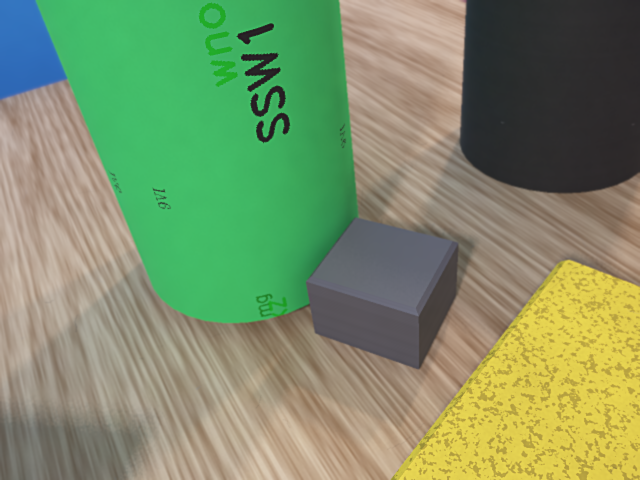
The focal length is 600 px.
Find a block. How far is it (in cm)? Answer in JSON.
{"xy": [384, 290], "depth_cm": 16.3}
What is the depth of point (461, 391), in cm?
13.8
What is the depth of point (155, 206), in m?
0.161
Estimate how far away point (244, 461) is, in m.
0.156
